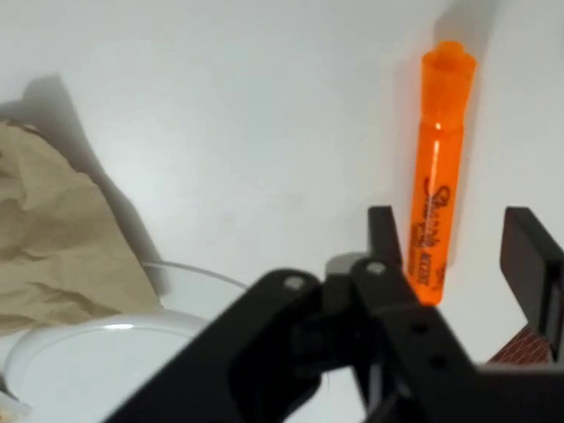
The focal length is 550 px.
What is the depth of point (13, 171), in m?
0.20
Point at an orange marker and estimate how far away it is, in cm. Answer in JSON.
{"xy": [440, 173], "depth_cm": 20.1}
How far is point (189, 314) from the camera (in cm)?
25.6
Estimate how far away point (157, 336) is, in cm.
26.0
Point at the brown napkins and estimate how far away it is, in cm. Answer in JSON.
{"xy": [14, 233], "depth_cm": 21.7}
